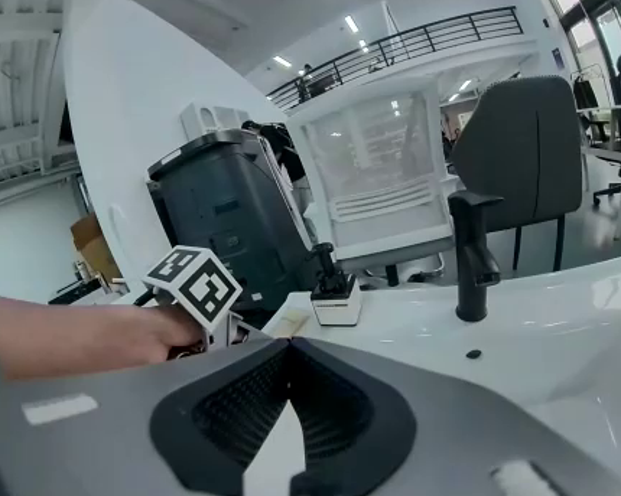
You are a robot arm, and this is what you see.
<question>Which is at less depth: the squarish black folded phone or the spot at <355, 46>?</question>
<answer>squarish black folded phone not found</answer>
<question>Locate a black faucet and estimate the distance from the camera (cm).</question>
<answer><470, 255>, 22 cm</answer>
